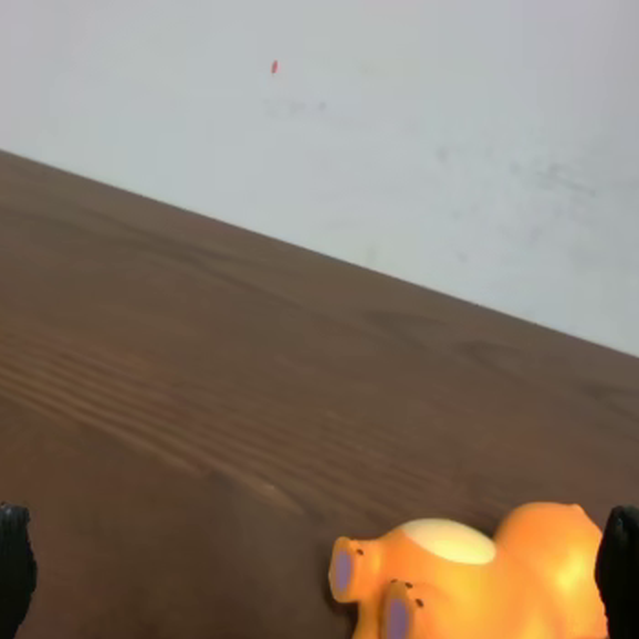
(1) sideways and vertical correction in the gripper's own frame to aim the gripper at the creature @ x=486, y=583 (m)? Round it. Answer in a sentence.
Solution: Move the gripper 0.07 m to the right and 0.11 m down.
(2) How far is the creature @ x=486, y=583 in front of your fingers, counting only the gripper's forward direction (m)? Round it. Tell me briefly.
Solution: The creature @ x=486, y=583 is 0.09 m ahead.
